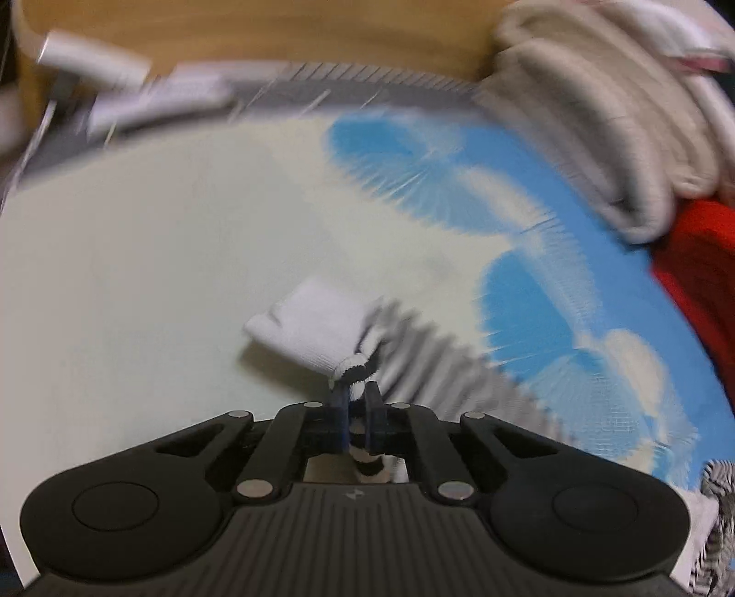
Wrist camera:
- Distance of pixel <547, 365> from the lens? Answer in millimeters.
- around 267 mm
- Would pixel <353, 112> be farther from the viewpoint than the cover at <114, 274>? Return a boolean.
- true
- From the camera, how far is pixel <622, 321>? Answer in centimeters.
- around 34.3 cm
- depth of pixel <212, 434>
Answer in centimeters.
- around 8.1 cm
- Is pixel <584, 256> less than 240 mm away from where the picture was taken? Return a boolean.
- false
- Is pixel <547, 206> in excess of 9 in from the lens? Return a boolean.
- true
